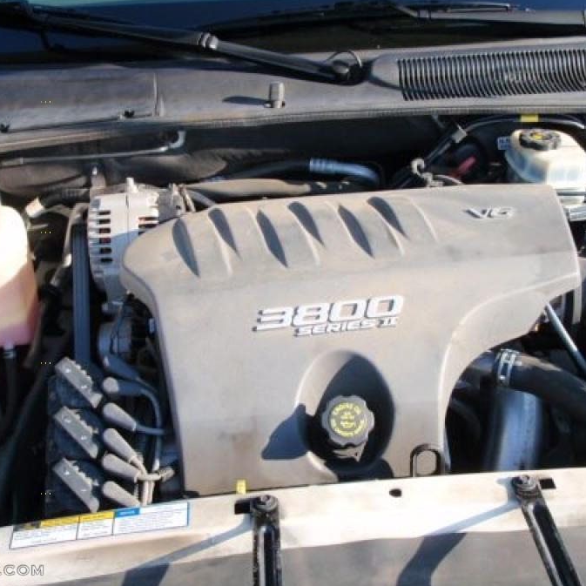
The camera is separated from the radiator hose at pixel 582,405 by 151 centimetres.
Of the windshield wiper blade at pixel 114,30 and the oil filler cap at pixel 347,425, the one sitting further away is the windshield wiper blade.
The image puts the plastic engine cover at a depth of 148 centimetres.
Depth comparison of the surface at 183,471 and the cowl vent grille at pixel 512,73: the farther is the cowl vent grille at pixel 512,73.
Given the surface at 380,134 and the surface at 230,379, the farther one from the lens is the surface at 380,134.
